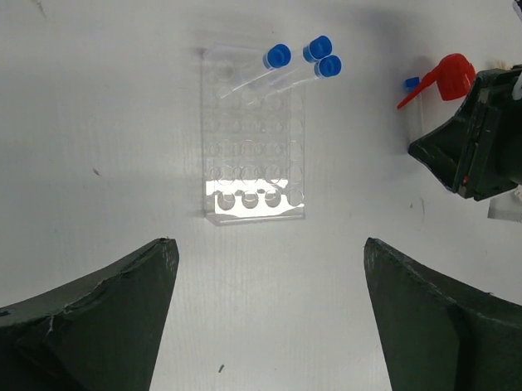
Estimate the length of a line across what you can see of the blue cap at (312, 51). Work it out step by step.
Real span ≈ 1.9 cm
Endpoints: (303, 56), (330, 42)
Apparent span = √((330 - 303)² + (56 - 42)²) = 30 px
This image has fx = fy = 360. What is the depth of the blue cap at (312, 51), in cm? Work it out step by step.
Depth = focal length × real span / apparent span = 360 × 1.9 / 30 = 22.8 cm
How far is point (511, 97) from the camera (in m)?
0.251
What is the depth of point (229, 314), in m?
0.317
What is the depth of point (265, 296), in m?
0.329
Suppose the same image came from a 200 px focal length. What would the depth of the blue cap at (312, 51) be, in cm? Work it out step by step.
Depth = focal length × real span / apparent span = 200 × 1.9 / 30 = 12.7 cm
